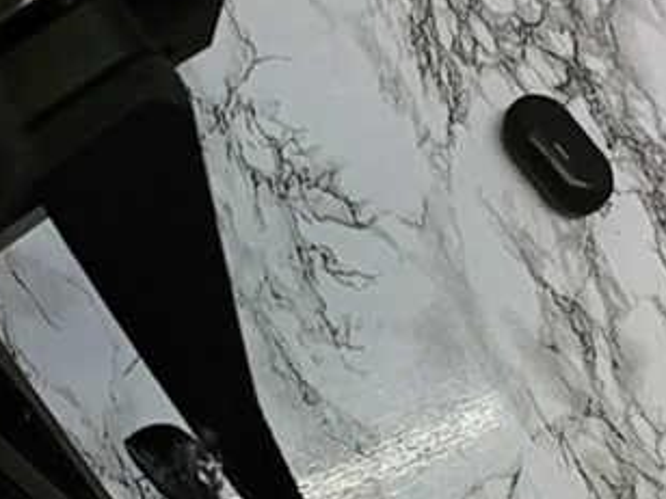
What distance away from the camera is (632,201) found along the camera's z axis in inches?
14.82

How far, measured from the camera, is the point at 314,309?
31.4 centimetres

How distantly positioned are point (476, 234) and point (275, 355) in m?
0.11

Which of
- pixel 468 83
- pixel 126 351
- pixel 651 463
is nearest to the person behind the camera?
pixel 126 351

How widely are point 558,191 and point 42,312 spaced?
0.792 ft

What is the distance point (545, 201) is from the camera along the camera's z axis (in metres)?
0.36

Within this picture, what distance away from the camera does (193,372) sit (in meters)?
0.09

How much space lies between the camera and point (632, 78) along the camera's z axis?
16.01 inches

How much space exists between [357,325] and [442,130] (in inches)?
4.27

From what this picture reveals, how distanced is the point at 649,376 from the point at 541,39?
19.1cm

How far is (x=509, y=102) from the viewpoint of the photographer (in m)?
0.38

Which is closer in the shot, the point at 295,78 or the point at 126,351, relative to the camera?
the point at 126,351

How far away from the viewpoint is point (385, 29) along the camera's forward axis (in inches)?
14.63

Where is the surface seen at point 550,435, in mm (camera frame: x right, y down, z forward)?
(99, 83, 322)

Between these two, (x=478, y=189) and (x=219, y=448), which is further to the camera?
(x=478, y=189)

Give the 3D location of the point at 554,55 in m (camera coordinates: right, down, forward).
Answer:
(0.124, -0.108, 0.396)

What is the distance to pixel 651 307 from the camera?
1.176ft

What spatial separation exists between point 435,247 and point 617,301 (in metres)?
0.10

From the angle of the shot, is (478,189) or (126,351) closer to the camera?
(126,351)

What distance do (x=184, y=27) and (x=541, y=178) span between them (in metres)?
0.28

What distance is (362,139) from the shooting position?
0.35 meters

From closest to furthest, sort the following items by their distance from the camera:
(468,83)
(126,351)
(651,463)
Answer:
(126,351), (651,463), (468,83)

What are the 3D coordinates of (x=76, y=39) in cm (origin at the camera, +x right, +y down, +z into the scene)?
(-2.8, -2.4, 7.8)
